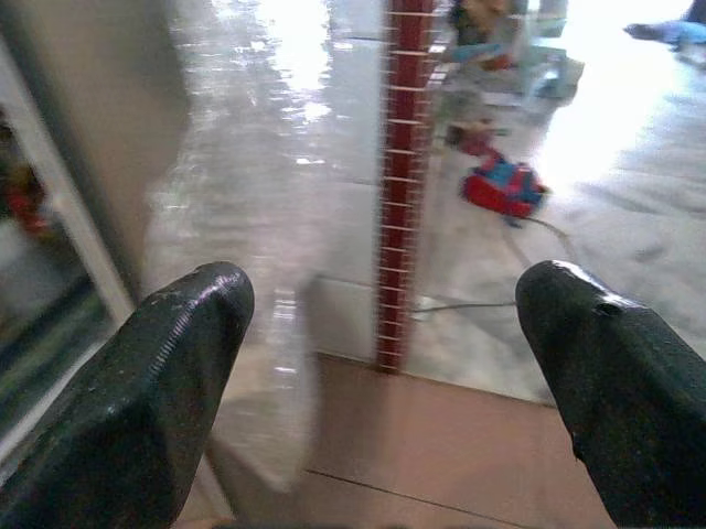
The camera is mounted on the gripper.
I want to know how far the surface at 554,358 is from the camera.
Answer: 8.6 centimeters, roughly.
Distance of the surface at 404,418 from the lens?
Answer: The depth is 92.0 centimeters.
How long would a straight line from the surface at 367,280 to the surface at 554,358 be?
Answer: It comes to 79.5 centimeters.
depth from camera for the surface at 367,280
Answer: The surface at 367,280 sits about 88.1 centimeters away.
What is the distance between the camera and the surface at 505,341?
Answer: Roughly 106.0 centimeters from the viewpoint.
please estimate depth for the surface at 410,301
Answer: Its depth is about 96.2 centimeters.
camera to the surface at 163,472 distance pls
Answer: Looks like 6.3 centimeters.
